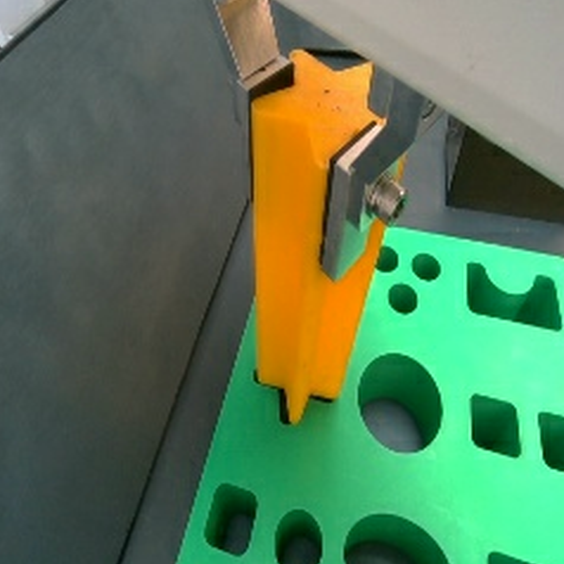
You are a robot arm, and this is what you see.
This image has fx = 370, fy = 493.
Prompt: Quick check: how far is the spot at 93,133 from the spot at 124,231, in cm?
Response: around 6.5 cm

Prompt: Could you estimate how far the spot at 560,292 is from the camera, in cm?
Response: around 27.0 cm

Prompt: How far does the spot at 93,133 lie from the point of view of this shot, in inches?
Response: around 11.8 in

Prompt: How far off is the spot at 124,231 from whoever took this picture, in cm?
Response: around 30.0 cm

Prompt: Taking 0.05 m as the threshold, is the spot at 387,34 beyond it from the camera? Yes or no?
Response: yes

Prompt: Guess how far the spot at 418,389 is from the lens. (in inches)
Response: around 10.3 in

